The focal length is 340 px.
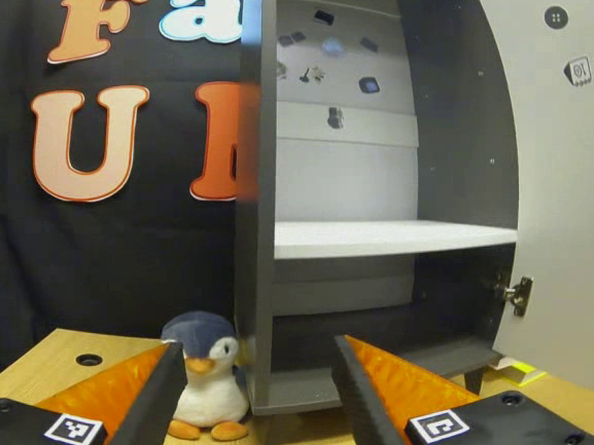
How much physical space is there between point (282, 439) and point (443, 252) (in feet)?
1.454

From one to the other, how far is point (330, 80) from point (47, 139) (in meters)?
0.671

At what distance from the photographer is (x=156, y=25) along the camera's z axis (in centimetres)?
65.9

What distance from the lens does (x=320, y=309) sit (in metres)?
0.603

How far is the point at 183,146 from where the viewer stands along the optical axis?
2.223 feet

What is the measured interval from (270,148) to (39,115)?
70.8 cm

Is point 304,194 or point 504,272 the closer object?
point 504,272

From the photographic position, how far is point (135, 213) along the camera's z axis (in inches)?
26.24

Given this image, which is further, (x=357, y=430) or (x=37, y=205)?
(x=37, y=205)

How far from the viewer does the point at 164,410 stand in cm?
10.4

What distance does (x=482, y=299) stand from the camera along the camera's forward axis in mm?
448

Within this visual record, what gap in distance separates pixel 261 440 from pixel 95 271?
55.7 cm

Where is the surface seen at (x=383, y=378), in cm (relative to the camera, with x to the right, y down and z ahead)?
(3.6, 7.0, 11.4)

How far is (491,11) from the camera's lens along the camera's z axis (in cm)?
35.1

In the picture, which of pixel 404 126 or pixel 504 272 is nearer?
pixel 504 272

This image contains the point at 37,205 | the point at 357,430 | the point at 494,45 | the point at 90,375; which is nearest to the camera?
the point at 357,430

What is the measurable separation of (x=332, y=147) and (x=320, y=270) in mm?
256

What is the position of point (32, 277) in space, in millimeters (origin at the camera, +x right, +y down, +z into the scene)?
(-665, 183, 631)

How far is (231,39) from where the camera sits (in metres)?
0.710

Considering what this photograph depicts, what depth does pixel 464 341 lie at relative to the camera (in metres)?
0.441

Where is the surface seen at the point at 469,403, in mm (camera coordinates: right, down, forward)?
(58, 67, 81)

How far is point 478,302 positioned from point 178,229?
61.3 centimetres

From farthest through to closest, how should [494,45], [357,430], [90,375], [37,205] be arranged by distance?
[37,205]
[90,375]
[494,45]
[357,430]
